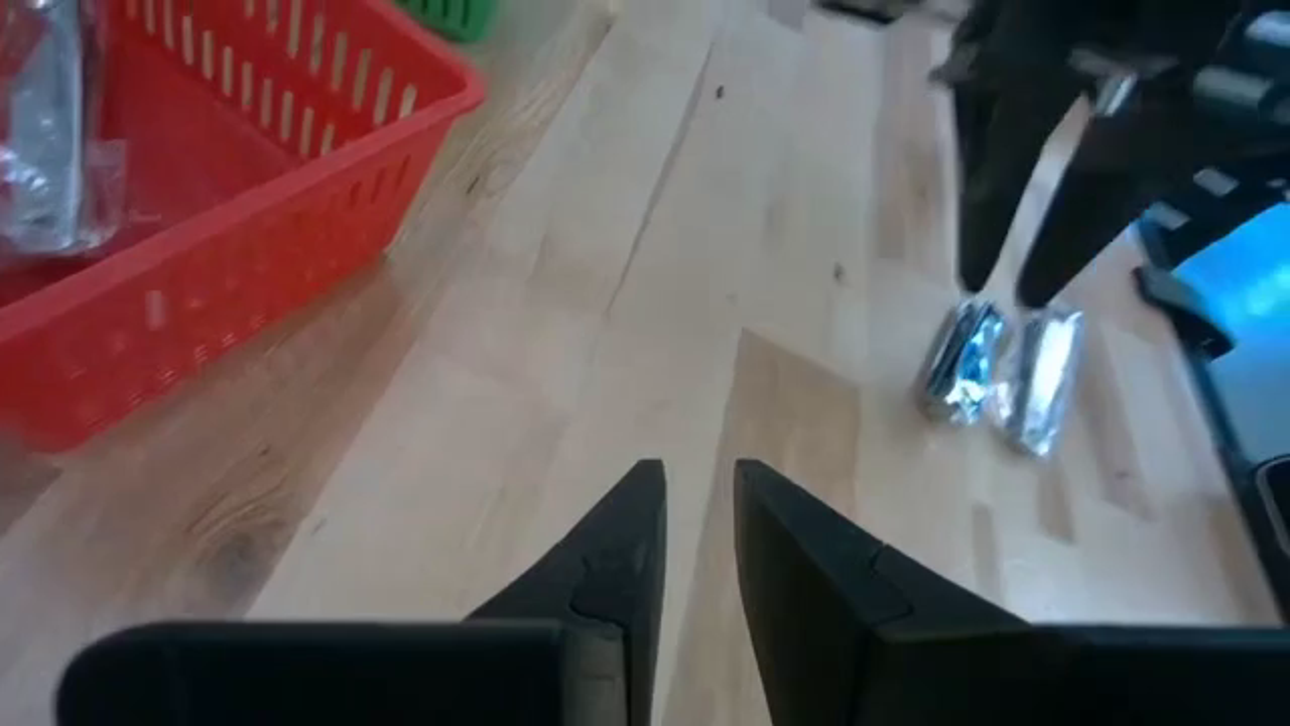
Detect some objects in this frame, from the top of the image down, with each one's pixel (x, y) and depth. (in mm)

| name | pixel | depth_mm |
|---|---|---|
| red plastic basket | [279, 148] | 180 |
| clear plastic package | [61, 184] | 142 |

